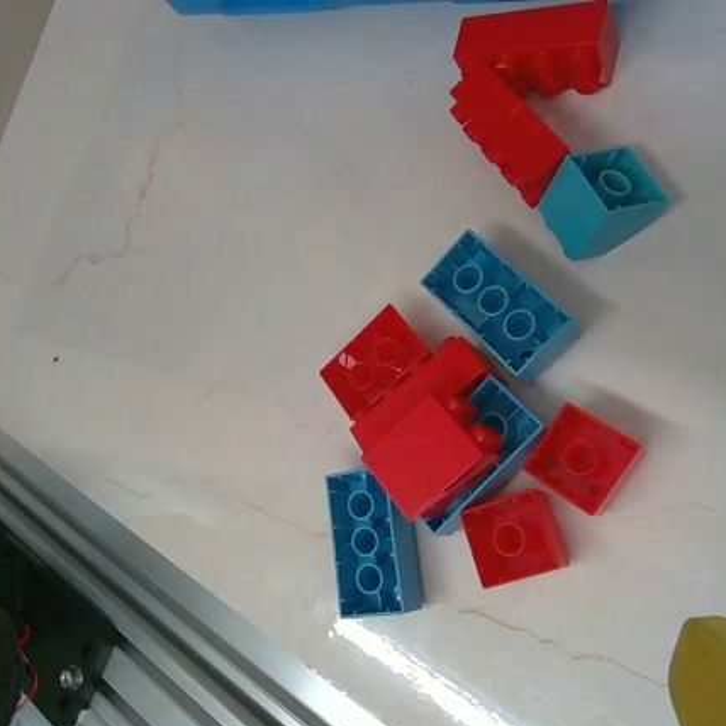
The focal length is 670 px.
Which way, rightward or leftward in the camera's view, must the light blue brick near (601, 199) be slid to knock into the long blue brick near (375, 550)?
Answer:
leftward
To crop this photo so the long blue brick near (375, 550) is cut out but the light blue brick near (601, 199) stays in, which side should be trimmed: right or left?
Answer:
left
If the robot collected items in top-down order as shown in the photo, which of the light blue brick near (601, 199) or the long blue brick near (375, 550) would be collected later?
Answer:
the long blue brick
